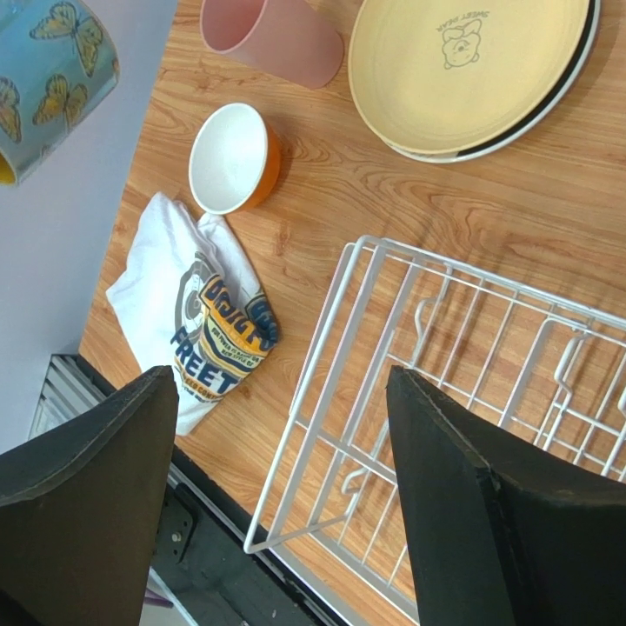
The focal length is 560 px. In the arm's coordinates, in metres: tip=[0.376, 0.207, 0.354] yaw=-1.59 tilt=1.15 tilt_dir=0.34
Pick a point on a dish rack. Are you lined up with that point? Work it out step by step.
Dish rack: at (596, 385)
Spot straight below the gripper: (574, 383)
Error right in the picture ≈ 0.013 m
Error up in the picture ≈ -0.002 m
Picture right, in the arm's axes = (cos(yaw), sin(yaw)) = (cos(-1.59), sin(-1.59)) = (-0.019, -1.000)
Picture up, in the arm's axes = (-sin(yaw), cos(yaw)) = (1.000, -0.019)
Move = error right · picture right + error up · picture up = 0.013 · (-0.019, -1.000) + (-0.002) · (1.000, -0.019) = (-0.002, -0.013) m
Target = tip + move = (0.376, 0.207) + (-0.002, -0.013) = (0.374, 0.194) m
Length of the move = √((-0.002)² + (-0.013)²) = 0.013 m
Lined up (within 0.02 m)? 0.013 < 0.02, so yes
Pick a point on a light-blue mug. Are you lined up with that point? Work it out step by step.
Light-blue mug: at (23, 72)
Spot straight below the gripper: (574, 383)
Error right in the picture ≈ -0.228 m
Error up in the picture ≈ 0.191 m
Picture right, in the arm's axes = (cos(yaw), sin(yaw)) = (cos(-1.59), sin(-1.59)) = (-0.019, -1.000)
Picture up, in the arm's axes = (-sin(yaw), cos(yaw)) = (1.000, -0.019)
Move = error right · picture right + error up · picture up = -0.228 · (-0.019, -1.000) + 0.191 · (1.000, -0.019) = (0.195, 0.224) m
Target = tip + move = (0.376, 0.207) + (0.195, 0.224) = (0.571, 0.431) m
Length of the move = √(0.195² + 0.224²) = 0.297 m
Lined up (within 0.02 m)? 0.297 ≥ 0.02, so no
